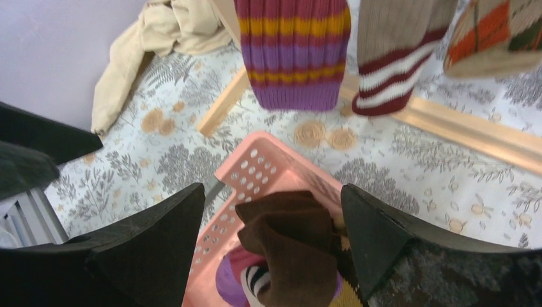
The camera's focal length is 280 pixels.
(1) Relative to the gripper, how far over to the left or right is the pink basket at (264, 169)? Tell me briefly.
Solution: 0.4 inches left to line up with the pink basket.
(2) How far forward of the tool tip is the pink basket, along the tool axis? Tell me briefly.
Solution: Close to 4.0 inches.
